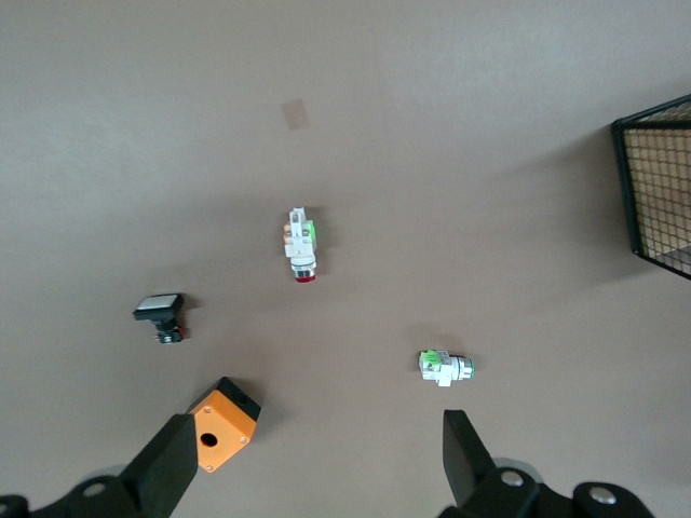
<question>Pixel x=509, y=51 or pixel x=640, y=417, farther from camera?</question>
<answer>Pixel x=640, y=417.</answer>
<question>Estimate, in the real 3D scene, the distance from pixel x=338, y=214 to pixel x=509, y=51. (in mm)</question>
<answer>246 millimetres.</answer>
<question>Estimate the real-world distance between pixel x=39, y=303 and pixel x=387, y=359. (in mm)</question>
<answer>453 millimetres.</answer>
